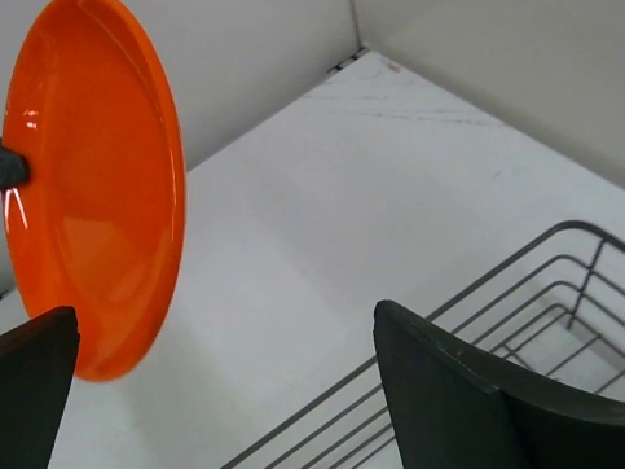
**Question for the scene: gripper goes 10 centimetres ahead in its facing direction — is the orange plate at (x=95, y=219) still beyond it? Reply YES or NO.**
NO

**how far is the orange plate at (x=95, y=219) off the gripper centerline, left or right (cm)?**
Left by 6.1 centimetres

